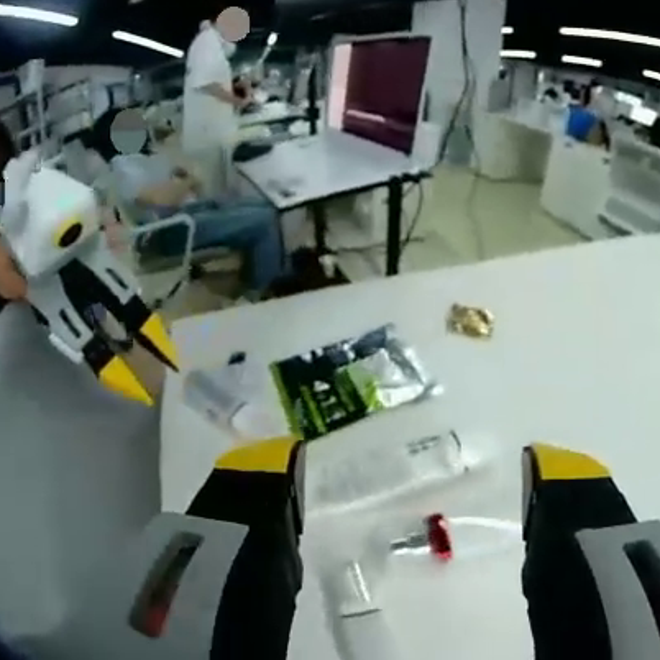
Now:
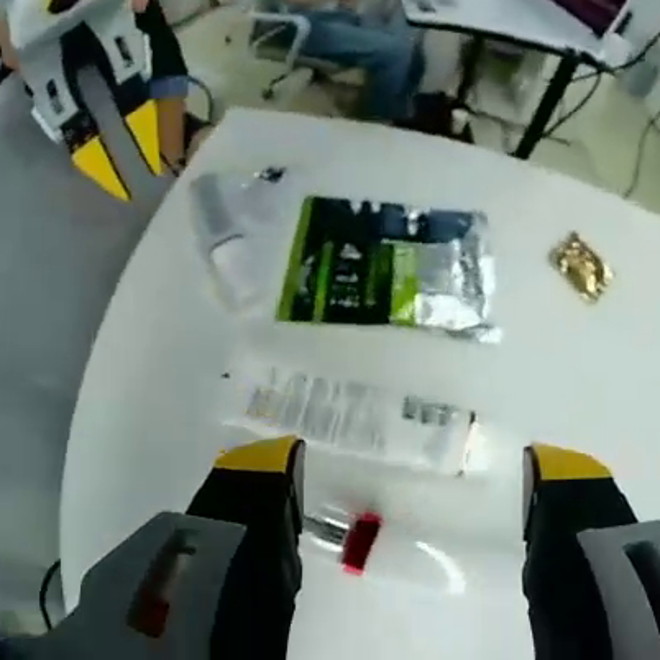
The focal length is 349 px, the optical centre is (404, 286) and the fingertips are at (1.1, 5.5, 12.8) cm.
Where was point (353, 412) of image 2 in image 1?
[382, 468]
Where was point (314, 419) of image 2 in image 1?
[360, 484]
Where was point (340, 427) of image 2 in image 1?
[379, 480]
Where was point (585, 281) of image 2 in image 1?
[478, 329]
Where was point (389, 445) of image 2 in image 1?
[415, 473]
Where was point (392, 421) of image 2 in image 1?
[407, 460]
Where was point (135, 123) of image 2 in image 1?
[151, 332]
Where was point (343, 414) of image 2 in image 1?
[376, 472]
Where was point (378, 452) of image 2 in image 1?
[411, 480]
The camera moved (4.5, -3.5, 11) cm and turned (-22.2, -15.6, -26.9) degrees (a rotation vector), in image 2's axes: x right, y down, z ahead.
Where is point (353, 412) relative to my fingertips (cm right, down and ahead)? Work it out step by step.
Same point in image 1: (382, 468)
Lens distortion: too large to triangulate
Depth ≈ 18.6 cm
Right of the camera ≈ -2.8 cm
Down from the camera ≈ 7.1 cm
Offset = (right, down, depth) - fingertips = (-2.8, 7.1, 18.6) - (1.1, 5.5, 12.8) = (-3.9, 1.6, 5.8) cm
Would the fingertips close on that exact spot? no
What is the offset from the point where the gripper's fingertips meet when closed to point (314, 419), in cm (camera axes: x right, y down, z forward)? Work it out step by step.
Same point in image 1: (360, 484)
Lens distortion: too large to triangulate
Depth ≈ 18.8 cm
Right of the camera ≈ -5.2 cm
Down from the camera ≈ 7.7 cm
Offset = (right, down, depth) - fingertips = (-5.2, 7.7, 18.8) - (1.1, 5.5, 12.8) = (-6.3, 2.2, 6.0) cm
Would the fingertips close on that exact spot? no
